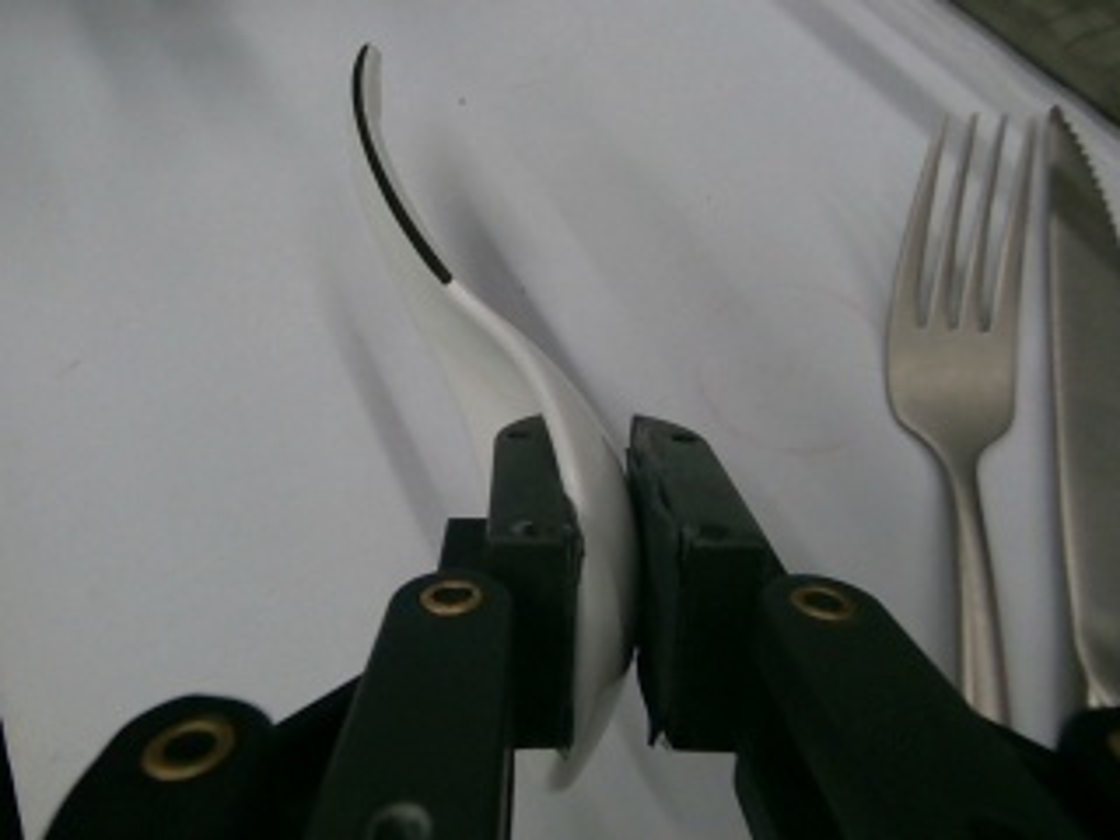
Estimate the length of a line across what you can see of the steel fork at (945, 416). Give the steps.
Actual size ~ 2.0 cm
Edges: (898, 414), (1010, 419)
Size in pixels = sqrt((1010 - 898)**2 + (419 - 414)**2) = 112 px
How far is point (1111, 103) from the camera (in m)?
0.164
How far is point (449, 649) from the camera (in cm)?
6.1
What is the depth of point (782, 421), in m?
0.149
